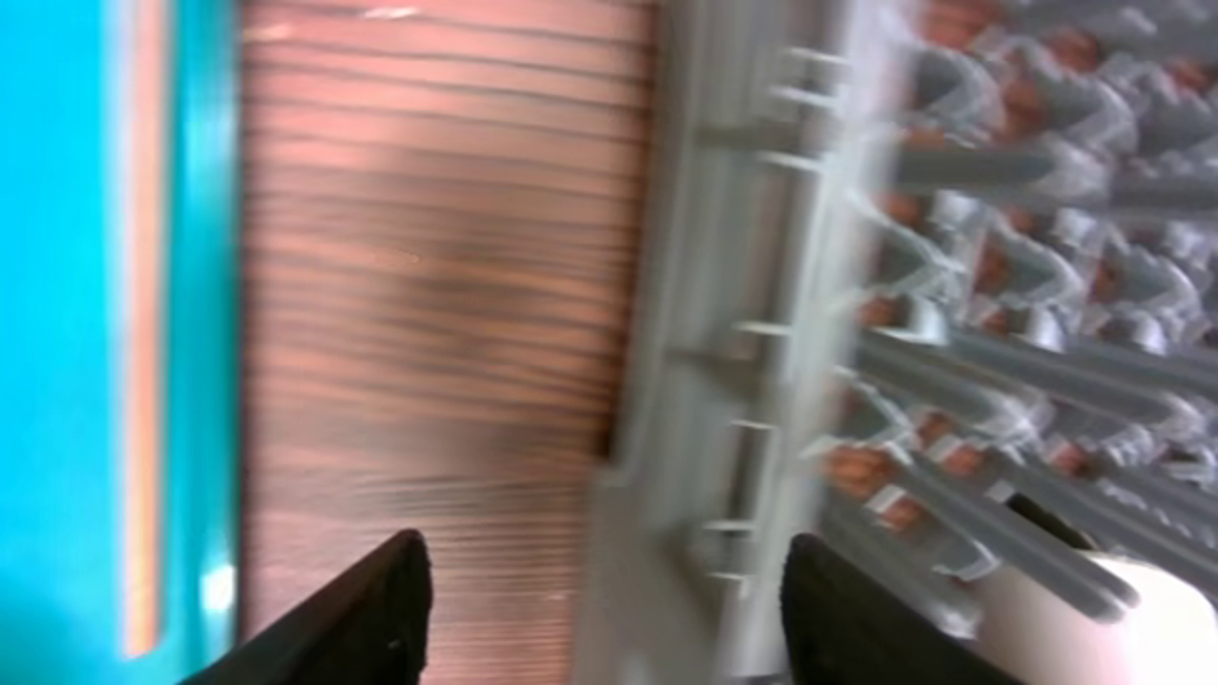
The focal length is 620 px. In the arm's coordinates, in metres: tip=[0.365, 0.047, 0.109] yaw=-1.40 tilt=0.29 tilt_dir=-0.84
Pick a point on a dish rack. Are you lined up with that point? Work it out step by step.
Dish rack: at (920, 345)
Where the gripper would land: (518, 353)
Gap right in the image ≈ 0.132 m
Gap up in the image ≈ 0.002 m
Image right, in the arm's axes = (cos(yaw), sin(yaw)) = (cos(-1.40), sin(-1.40)) = (0.170, -0.985)
Image up, in the arm's axes = (-sin(yaw), cos(yaw)) = (0.985, 0.170)
Move = gap right * image right + gap up * image up = 0.132 * (0.170, -0.985) + 0.002 * (0.985, 0.170) = (0.024, -0.130) m
Target = tip + move = (0.365, 0.047) + (0.024, -0.130) = (0.389, -0.083) m
Length of the move = sqrt(0.024^2 + (-0.130)^2) = 0.132 m
Lined up (within 0.02 m)? 0.132 >= 0.02, so no
